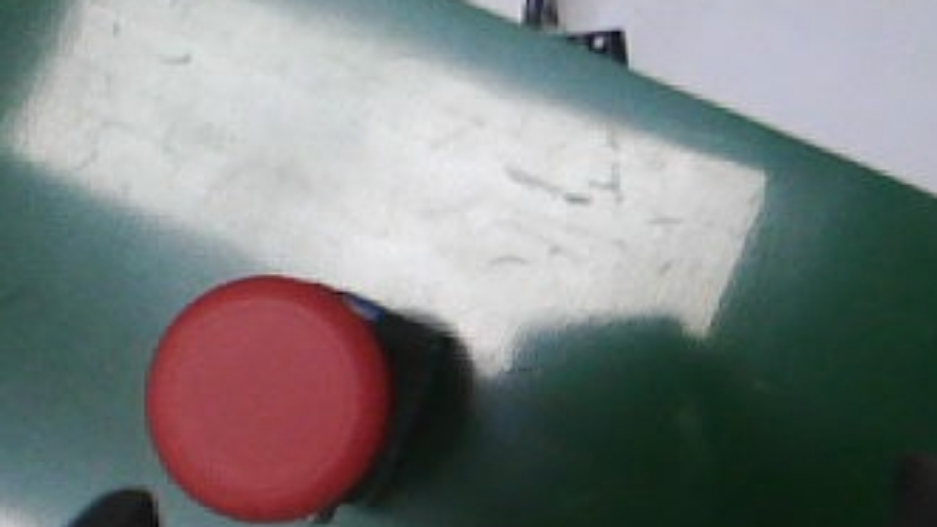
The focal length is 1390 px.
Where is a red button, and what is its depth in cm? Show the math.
Pixel: (267, 398)
Edges: (148, 399), (389, 399)
Size in the image = 389 - 148 = 241 px
Physical size ≈ 3.1 cm
Depth = focal length * physical size / size in the image = 1390 * 3.1 / 241 = 17.9 cm
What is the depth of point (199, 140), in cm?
29.5
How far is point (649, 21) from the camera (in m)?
0.362
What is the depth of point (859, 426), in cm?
27.8
